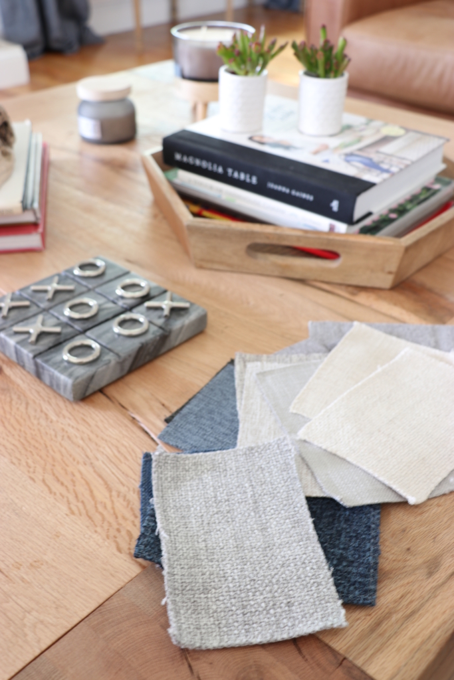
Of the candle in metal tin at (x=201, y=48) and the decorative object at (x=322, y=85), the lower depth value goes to the decorative object.
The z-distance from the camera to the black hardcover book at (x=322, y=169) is 38.4 in.
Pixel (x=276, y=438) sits 29.9 in from the camera.
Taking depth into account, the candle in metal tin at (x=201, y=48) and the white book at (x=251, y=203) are 11.7 in apart.
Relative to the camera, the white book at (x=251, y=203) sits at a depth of 40.2 in.
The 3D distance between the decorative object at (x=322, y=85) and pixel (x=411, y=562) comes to 22.1 in.
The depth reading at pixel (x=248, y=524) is 27.8 in.
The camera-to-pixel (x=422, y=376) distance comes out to 31.6 in.
